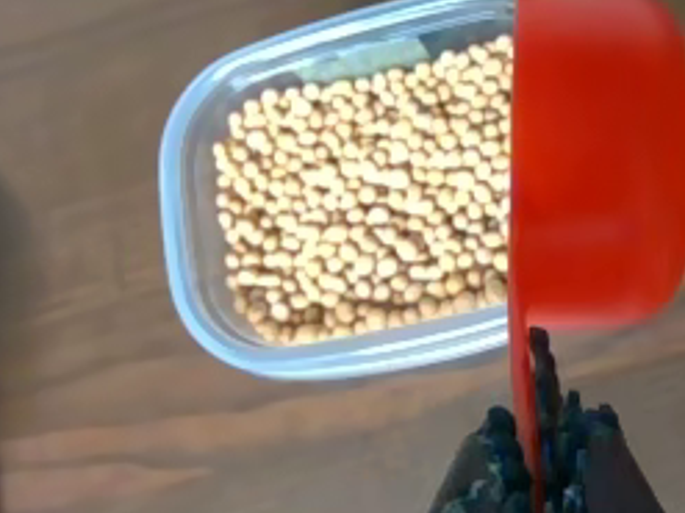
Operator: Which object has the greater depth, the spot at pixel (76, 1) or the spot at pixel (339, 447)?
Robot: the spot at pixel (76, 1)
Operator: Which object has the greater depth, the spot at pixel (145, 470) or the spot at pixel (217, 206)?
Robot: the spot at pixel (145, 470)
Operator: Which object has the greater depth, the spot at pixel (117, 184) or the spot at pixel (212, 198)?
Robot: the spot at pixel (117, 184)
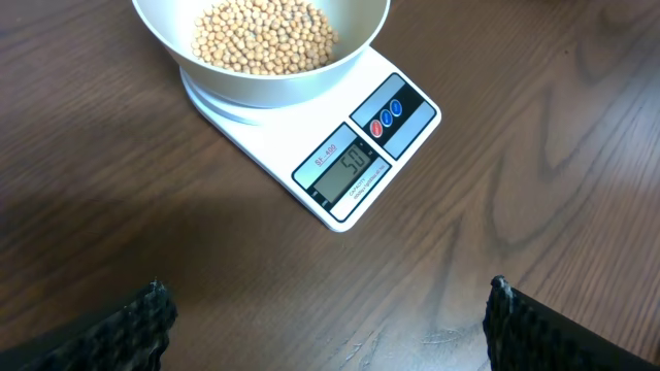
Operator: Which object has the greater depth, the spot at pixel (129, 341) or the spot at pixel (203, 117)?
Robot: the spot at pixel (203, 117)
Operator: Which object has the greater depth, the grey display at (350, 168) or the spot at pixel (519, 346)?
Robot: the grey display at (350, 168)
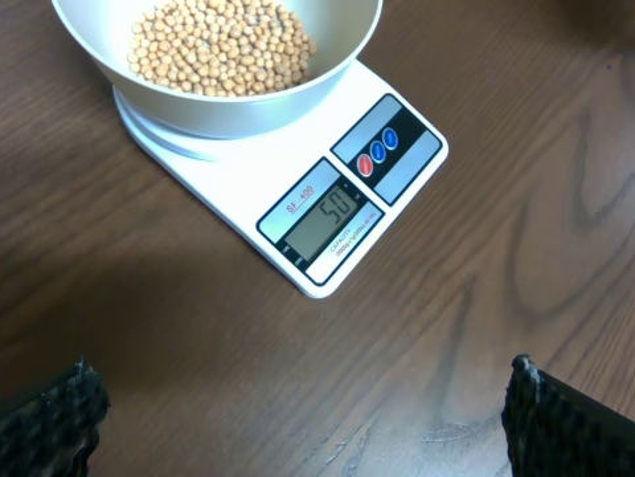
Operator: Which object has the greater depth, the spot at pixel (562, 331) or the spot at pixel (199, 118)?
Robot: the spot at pixel (562, 331)
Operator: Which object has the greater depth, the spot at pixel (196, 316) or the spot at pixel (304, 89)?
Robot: the spot at pixel (196, 316)
